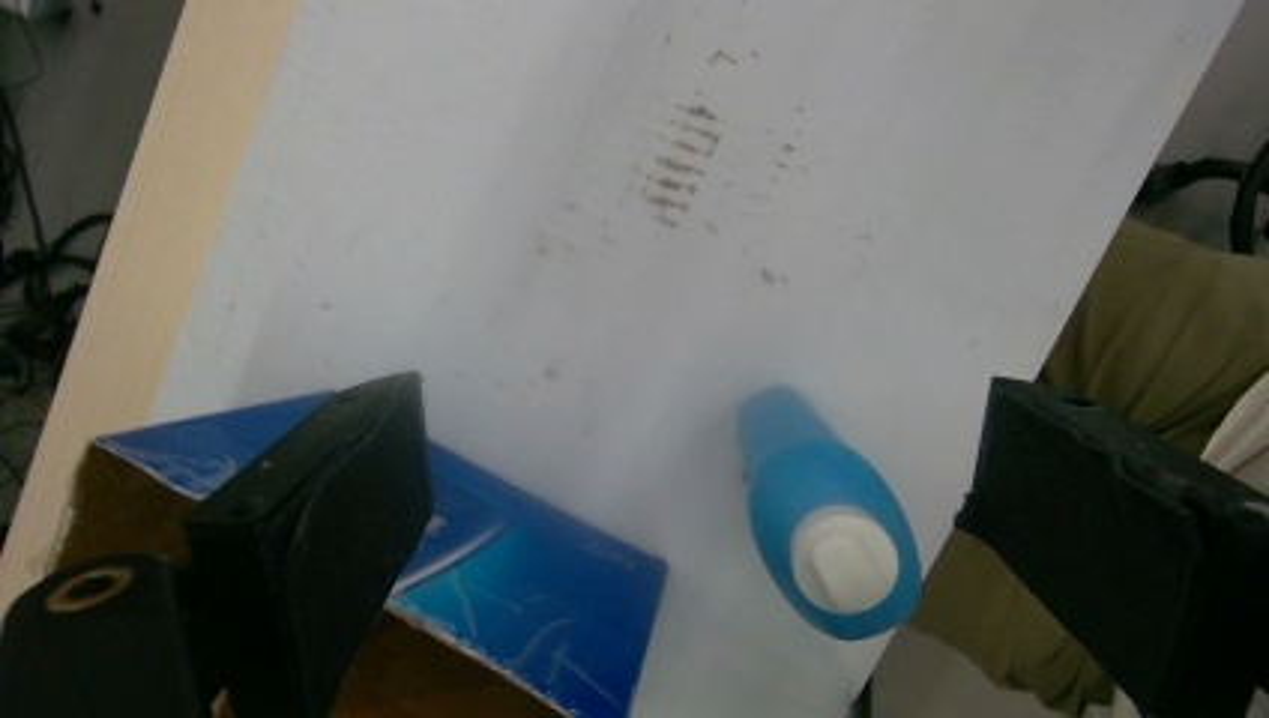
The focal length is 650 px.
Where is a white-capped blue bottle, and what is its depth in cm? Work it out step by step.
Pixel: (830, 528)
Endpoints: (759, 543), (882, 481)
Apparent size = sqrt((882 - 759)^2 + (543 - 481)^2) = 138 px
Physical size ≈ 4.7 cm
Distance from the camera = focal length * physical size / apparent size = 650 * 4.7 / 138 = 22.1 cm
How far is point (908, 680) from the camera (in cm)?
91.2
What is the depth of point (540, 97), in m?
0.394
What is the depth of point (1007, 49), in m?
0.357
